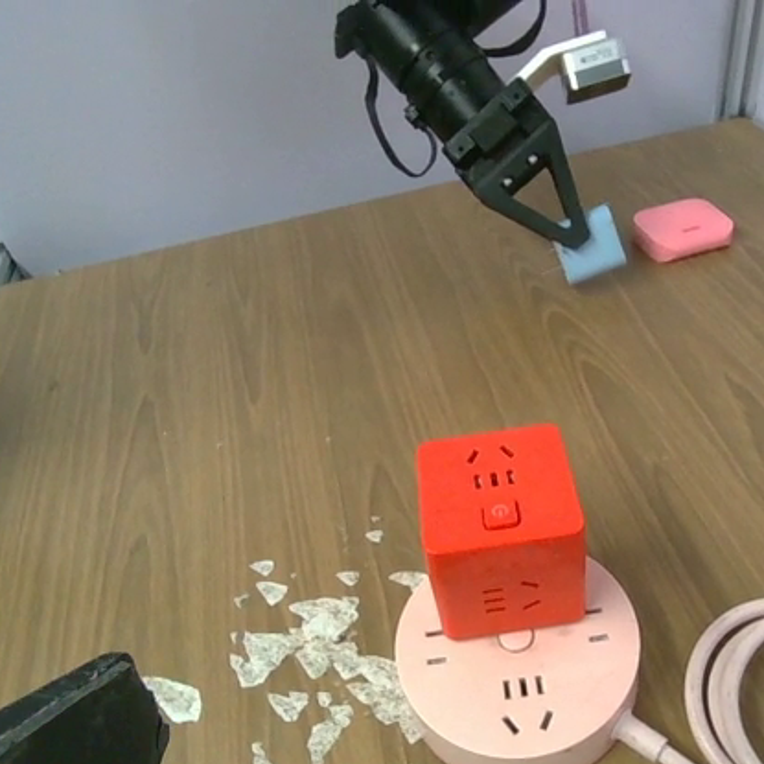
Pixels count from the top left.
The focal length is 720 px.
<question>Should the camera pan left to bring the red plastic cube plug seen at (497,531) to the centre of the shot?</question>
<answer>No</answer>
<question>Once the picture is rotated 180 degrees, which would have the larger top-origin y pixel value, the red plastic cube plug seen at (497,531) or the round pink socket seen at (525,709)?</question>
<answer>The red plastic cube plug</answer>
